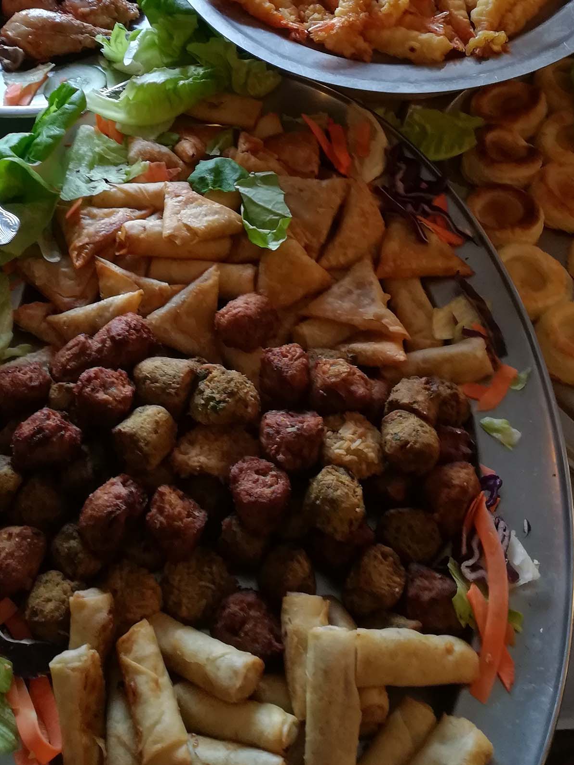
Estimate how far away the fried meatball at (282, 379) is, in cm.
55.6
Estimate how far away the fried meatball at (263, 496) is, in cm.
51.4
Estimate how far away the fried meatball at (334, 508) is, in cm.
51.1
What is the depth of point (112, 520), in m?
0.506
